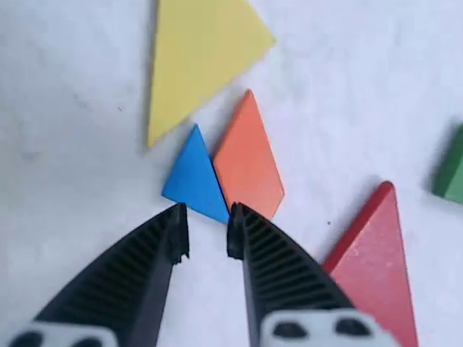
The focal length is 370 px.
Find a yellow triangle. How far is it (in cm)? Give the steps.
Pixel: (197, 46)
Endpoints: (151, 55), (255, 62)
Apparent size = √((255 − 151)² + (62 − 55)²) = 104 px
Real size ≈ 4.1 cm
Depth = focal length × real size ÷ apparent size = 370 × 4.1 ÷ 104 = 14.6 cm
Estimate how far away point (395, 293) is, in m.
0.158
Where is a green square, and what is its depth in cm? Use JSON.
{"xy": [455, 166], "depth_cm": 15.0}
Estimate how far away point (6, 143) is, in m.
0.157
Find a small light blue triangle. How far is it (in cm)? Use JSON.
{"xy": [195, 180], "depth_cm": 15.2}
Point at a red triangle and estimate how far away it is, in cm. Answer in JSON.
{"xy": [377, 264], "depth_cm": 15.6}
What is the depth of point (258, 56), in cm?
14.4
